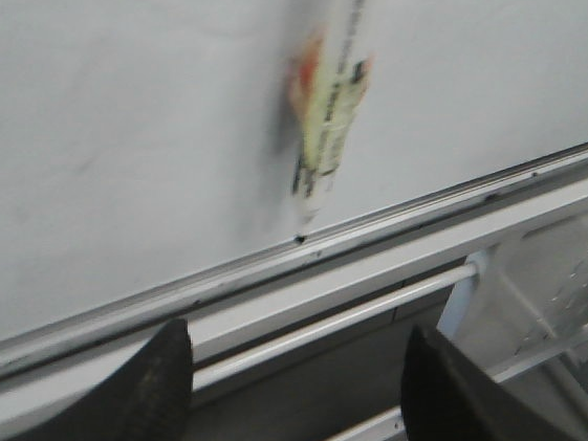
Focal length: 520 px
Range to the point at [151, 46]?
Approx. 5.9 inches.
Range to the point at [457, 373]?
Approx. 3.5 inches.
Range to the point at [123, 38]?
Approx. 5.7 inches.
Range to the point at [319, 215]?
Approx. 9.6 inches.
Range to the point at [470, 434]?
Approx. 3.1 inches.
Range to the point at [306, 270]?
Approx. 11.8 inches.
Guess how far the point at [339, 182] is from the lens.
Approx. 9.1 inches.
